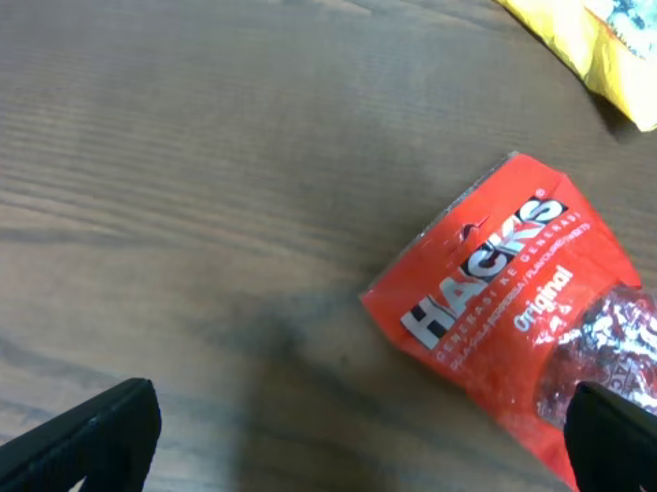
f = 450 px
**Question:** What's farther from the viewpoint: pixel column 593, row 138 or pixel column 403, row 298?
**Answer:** Pixel column 593, row 138

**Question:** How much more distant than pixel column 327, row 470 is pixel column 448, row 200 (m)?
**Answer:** 0.050 m

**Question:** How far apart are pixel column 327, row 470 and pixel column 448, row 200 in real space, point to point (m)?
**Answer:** 0.139 m

